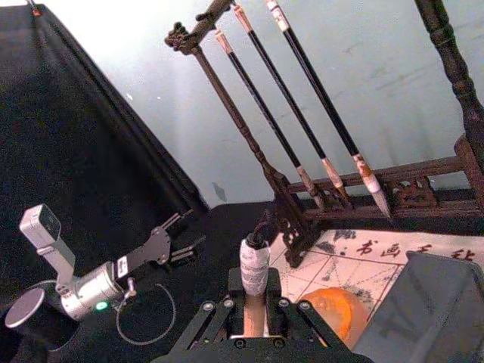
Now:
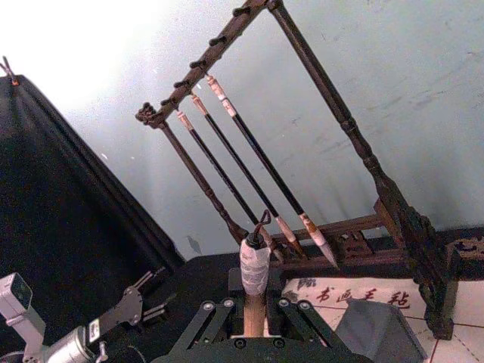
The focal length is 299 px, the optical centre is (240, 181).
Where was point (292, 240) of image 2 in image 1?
[338, 185]
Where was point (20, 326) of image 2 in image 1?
[51, 256]
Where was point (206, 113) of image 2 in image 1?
[250, 30]
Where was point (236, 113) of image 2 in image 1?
[288, 27]
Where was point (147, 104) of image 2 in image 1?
[178, 25]
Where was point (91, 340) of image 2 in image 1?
[119, 275]
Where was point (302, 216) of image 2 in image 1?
[356, 157]
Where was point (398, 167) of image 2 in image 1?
hidden
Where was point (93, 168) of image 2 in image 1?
[117, 108]
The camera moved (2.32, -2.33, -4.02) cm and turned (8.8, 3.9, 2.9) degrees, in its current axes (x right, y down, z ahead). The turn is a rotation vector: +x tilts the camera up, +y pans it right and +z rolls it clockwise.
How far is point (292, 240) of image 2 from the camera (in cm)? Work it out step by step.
Same point in image 1: (338, 185)
Lens distortion: small
Corrected for the turn = (338, 185) rotated by (-8.8, -3.9, -2.9) degrees = (318, 226)
Disparity in x = 318 - 292 = 26 px
Pixels from centre = 318 - 240 = 78 px
Depth = (focal length * move right - pixels from centre * move ahead) / disparity = (299 * 2.32 - 78 * (-4.02)) / 26 = (693.68 - (-313.56)) / 26 = 1007.24 / 26 = 38.7 cm
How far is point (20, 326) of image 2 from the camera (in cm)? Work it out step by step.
Same point in image 1: (51, 256)
Lens distortion: small
Corrected for the turn = (51, 256) rotated by (-8.8, -3.9, -2.9) degrees = (15, 324)
Disparity in x = 15 - 20 = -5 px, too small to triangulate
Depth by eye ~ 38.2 cm
